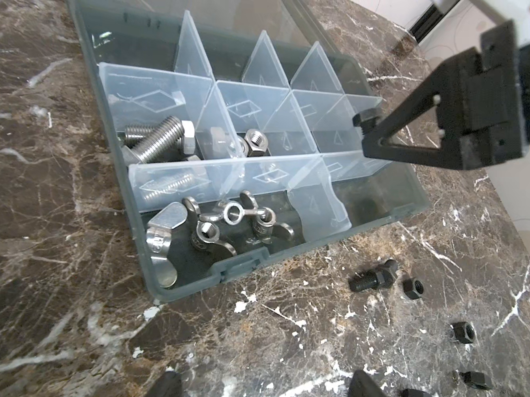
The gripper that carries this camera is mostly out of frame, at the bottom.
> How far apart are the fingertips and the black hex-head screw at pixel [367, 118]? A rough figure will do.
roughly 21 centimeters
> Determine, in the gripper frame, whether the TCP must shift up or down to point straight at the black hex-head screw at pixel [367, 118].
up
